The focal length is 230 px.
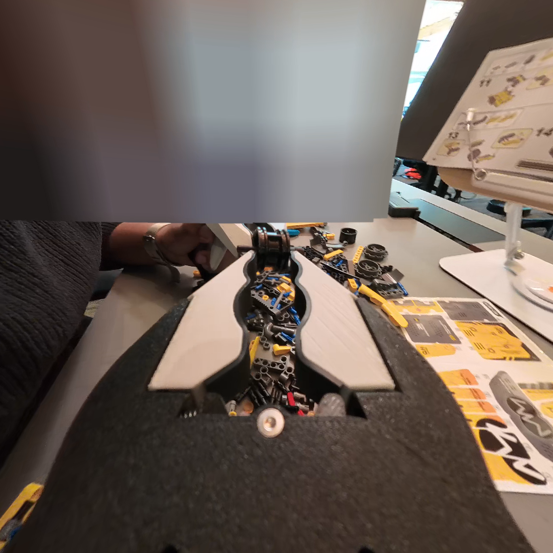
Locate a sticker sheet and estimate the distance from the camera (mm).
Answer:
(478,344), 242 mm

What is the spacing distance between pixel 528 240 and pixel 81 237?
0.698 metres

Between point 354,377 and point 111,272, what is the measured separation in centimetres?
48.0

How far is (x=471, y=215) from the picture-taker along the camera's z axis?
533 millimetres

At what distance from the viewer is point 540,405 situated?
190mm

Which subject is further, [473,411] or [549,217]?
[549,217]

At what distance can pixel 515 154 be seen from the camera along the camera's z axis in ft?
0.773

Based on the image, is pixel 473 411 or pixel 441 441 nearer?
pixel 441 441

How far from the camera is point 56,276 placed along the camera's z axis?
8.36 inches

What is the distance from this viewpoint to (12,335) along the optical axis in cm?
16.9

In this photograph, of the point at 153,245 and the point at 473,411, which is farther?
the point at 153,245

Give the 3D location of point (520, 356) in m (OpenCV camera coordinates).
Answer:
(0.241, 0.079, 0.229)

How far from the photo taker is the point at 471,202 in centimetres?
266.2

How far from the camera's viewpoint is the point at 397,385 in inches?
2.53

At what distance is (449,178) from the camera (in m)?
0.301

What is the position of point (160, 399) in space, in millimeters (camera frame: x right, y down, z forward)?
(-30, 32, 61)

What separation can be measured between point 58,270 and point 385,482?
11.22 inches

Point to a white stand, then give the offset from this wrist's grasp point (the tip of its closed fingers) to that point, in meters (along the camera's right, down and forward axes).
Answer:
(513, 233), offset (0.321, -0.044, 0.162)

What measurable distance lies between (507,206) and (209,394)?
1.240 ft
